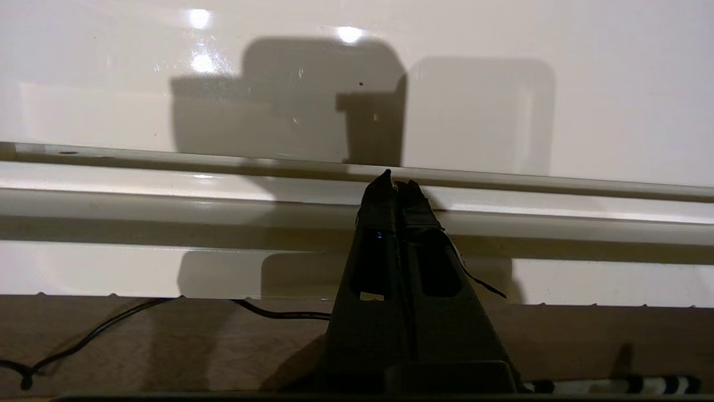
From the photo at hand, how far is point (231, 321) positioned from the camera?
1.936 feet

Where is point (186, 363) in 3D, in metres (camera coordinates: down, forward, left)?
(0.272, 0.606, 0.296)

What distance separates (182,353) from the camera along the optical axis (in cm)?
60.1

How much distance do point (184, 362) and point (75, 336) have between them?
0.177 metres

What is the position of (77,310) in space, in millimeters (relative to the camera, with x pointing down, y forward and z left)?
(172, 569, 454)

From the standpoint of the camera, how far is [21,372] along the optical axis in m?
0.583

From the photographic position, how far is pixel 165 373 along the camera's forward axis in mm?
607

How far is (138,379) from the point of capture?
60.5cm

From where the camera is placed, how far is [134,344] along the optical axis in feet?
1.938

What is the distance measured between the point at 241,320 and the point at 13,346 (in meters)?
0.367

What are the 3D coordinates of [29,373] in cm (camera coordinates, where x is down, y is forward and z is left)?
(28.0, 58.5, 54.7)

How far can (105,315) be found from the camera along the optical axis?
1.883 feet

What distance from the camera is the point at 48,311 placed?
565 millimetres

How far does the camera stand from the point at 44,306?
22.15 inches
